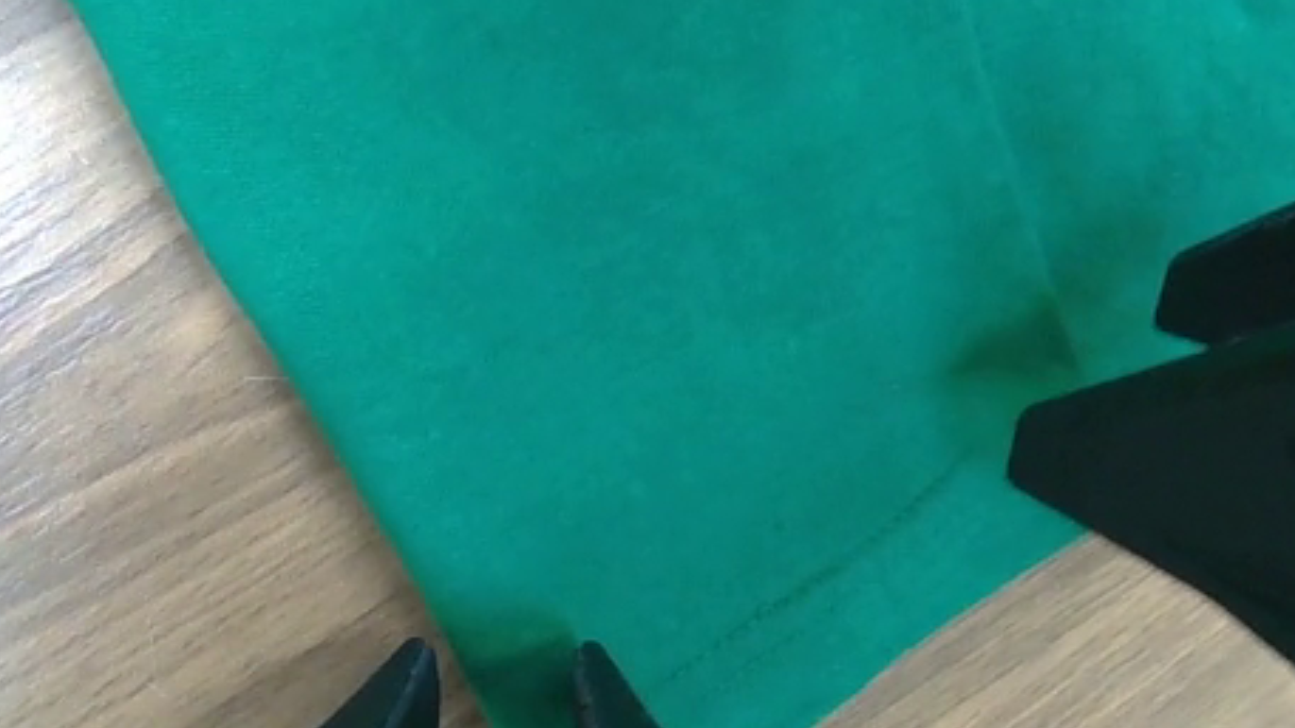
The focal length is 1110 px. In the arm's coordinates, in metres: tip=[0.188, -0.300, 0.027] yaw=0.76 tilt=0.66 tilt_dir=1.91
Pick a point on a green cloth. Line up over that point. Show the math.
Green cloth: pixel (667, 188)
Going straight down, the gripper lands at: (478, 637)
Offset right in the picture ≈ 0.027 m
Offset up in the picture ≈ 0.062 m
Picture right, in the arm's axes = (cos(yaw), sin(yaw)) = (cos(0.76), sin(0.76)) = (0.725, 0.689)
Picture up, in the arm's axes = (-sin(yaw), cos(yaw)) = (-0.689, 0.725)
Move = offset right · picture right + offset up · picture up = 0.027 · (0.725, 0.689) + 0.062 · (-0.689, 0.725) = (-0.023, 0.064) m
New position = tip + move = (0.188, -0.300) + (-0.023, 0.064) = (0.165, -0.236) m
Distance to move = √((-0.023)² + 0.064²) = 0.068 m
Already lined up (within 0.02 m)? 0.068 ≥ 0.02, so no
